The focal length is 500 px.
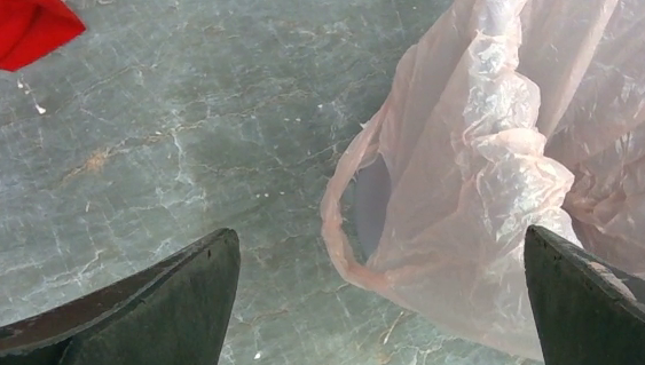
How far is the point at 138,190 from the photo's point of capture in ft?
1.362

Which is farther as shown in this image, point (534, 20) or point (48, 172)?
point (48, 172)

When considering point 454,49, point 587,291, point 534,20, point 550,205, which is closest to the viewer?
point 587,291

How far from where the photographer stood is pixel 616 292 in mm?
87

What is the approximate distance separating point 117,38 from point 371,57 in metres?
0.230

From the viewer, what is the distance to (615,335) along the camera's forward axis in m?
0.084

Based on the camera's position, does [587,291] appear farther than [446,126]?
No

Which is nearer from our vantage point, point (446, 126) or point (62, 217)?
point (446, 126)

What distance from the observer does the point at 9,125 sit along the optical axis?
1.327 ft

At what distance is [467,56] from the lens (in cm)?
19.2

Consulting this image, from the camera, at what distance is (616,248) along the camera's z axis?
1.190ft

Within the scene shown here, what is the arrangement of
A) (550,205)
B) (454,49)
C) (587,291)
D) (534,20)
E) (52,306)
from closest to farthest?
(587,291) → (550,205) → (454,49) → (534,20) → (52,306)

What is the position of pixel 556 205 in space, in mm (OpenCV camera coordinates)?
(90, 9, 181)

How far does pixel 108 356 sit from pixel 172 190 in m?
0.348

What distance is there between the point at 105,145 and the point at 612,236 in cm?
40.9

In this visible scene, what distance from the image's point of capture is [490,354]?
45.4cm

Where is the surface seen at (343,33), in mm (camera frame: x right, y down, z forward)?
(22, -150, 498)

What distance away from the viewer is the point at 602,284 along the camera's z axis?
0.301ft

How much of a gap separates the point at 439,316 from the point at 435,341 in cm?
20.7

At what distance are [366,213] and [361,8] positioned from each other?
0.710 feet

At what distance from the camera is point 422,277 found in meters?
0.249

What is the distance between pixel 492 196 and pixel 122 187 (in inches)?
12.63

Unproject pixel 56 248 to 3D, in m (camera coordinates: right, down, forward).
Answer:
(-0.194, 0.049, 0.392)
